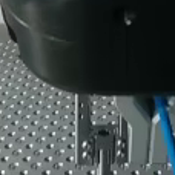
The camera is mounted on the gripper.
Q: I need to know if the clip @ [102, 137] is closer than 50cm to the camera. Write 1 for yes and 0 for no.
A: 1
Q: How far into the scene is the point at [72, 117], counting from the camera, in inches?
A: 19.4in
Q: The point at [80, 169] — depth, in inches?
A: 16.4in
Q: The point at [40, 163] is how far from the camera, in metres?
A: 0.425m
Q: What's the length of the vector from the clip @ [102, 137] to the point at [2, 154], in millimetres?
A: 206mm
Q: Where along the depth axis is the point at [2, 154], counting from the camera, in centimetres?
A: 43.8cm
